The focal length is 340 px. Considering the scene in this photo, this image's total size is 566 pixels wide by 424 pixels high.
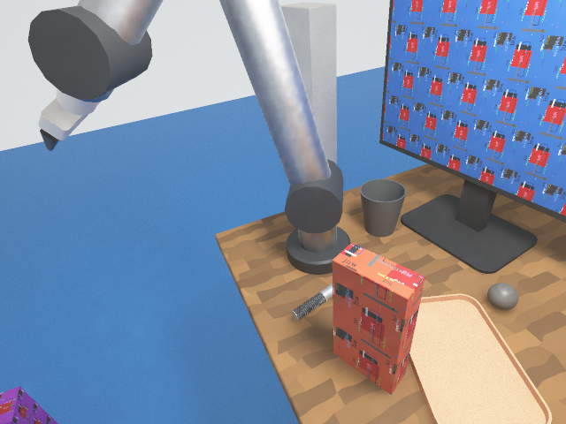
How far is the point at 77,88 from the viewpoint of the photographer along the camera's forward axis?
1.384ft

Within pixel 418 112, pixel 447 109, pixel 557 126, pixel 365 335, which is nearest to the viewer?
pixel 365 335

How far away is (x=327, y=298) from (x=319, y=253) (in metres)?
0.096

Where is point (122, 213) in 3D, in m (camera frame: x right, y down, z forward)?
(-1.259, 0.010, 2.681)

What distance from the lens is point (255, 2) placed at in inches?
17.01

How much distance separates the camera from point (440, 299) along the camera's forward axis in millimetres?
575

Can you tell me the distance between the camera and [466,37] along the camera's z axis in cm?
57.0

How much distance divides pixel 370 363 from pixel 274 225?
15.94 inches

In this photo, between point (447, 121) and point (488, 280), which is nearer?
point (488, 280)

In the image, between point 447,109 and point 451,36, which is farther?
point 447,109

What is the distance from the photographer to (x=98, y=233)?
2.485 meters

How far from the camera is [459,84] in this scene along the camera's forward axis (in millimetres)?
610

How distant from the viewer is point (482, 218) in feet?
2.235

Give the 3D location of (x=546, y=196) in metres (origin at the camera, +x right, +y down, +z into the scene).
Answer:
(0.426, -0.025, 0.552)

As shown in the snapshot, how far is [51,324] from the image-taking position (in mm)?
1833

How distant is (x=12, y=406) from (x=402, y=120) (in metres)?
1.160

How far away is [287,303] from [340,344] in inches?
5.58
